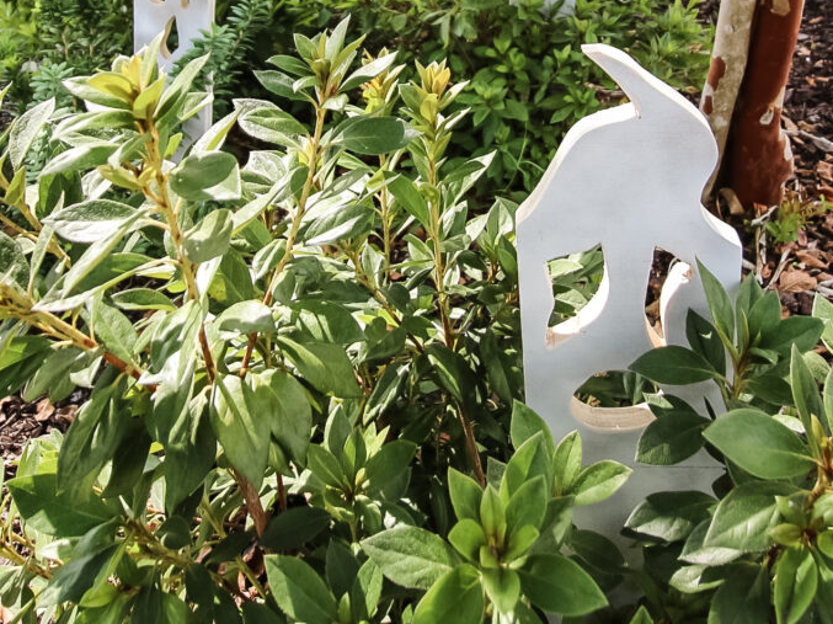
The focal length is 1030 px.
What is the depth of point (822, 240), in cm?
129.5
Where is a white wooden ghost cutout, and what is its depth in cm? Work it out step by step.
Pixel: (626, 219)
Endpoints: (597, 529), (635, 64)
Apparent size = sqrt((635 - 597)^2 + (529 - 64)^2) = 467 px
Real size: about 27.7 cm
Distance = focal length * real size / apparent size = 1030 * 27.7 / 467 = 61.1 cm
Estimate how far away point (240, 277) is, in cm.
53.8
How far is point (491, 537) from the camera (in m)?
0.482
